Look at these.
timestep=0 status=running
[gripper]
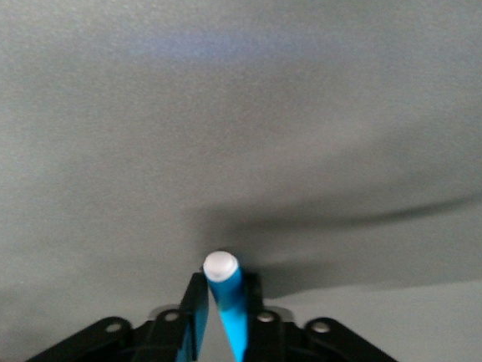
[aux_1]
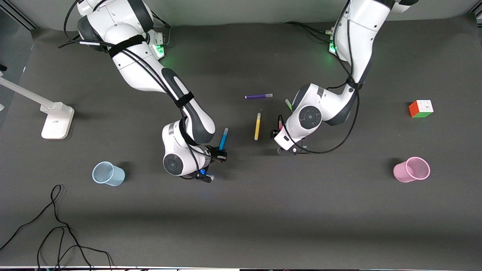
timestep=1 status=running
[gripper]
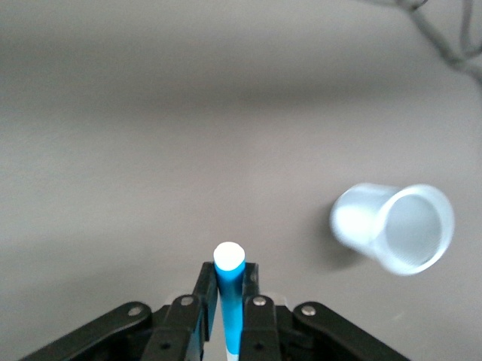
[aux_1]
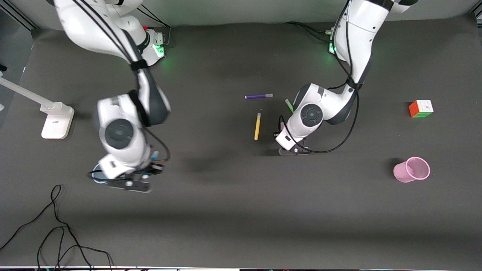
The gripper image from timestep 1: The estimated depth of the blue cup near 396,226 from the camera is 37.2 cm.
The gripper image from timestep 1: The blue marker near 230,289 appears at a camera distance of 14.9 cm.
